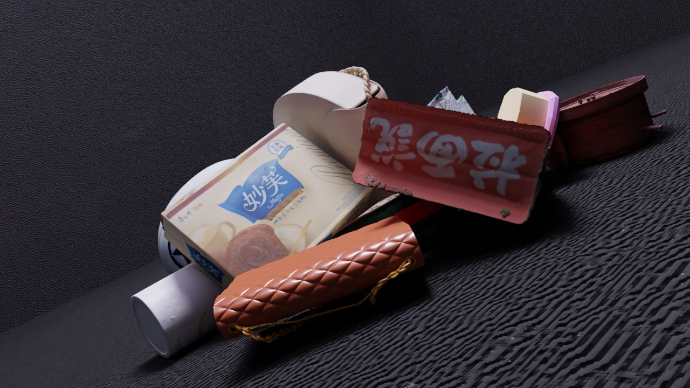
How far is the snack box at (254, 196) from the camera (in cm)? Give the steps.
Edges: (193, 263), (334, 160)
Physical size ≈ 20.9 cm
Apparent size = √((334 − 193)² + (263 − 160)²) = 175 px
Focal length ≈ 490 px
Distance = focal length × physical size / apparent size = 490 × 20.9 / 175 = 58.5 cm
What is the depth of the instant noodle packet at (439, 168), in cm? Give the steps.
Edges: (361, 135), (539, 176)
Physical size ≈ 19.4 cm
Apparent size = √((539 − 361)² + (176 − 135)²) = 183 px
Distance = focal length × physical size / apparent size = 490 × 19.4 / 183 = 51.9 cm
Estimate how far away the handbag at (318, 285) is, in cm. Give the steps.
Edges: (214, 317), (417, 241)
Physical size ≈ 19.4 cm
Apparent size = √((417 − 214)² + (317 − 241)²) = 217 px
Distance = focal length × physical size / apparent size = 490 × 19.4 / 217 = 43.8 cm
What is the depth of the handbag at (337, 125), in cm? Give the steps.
Edges: (274, 103), (359, 152)
Physical size ≈ 13.6 cm
Apparent size = √((359 − 274)² + (152 − 103)²) = 98 px
Distance = focal length × physical size / apparent size = 490 × 13.6 / 98 = 68.0 cm
